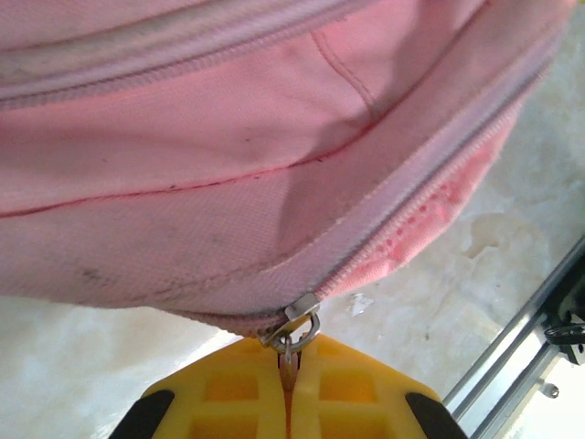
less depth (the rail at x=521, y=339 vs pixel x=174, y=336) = pixel x=174, y=336
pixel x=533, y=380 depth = 11.2in
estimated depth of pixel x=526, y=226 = 10.6in
